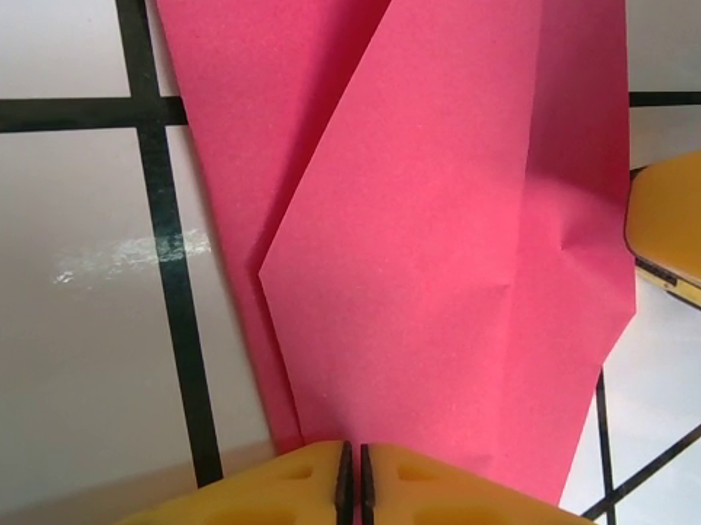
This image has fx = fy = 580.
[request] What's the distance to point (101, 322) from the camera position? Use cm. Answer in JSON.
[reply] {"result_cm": 7.4}
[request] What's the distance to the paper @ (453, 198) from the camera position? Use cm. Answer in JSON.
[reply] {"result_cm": 10.5}
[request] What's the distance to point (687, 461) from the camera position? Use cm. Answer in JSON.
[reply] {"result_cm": 17.1}
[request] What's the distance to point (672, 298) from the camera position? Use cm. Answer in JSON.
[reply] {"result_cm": 16.3}
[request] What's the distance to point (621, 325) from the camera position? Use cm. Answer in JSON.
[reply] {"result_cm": 14.2}
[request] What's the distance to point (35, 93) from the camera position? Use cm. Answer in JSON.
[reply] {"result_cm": 6.9}
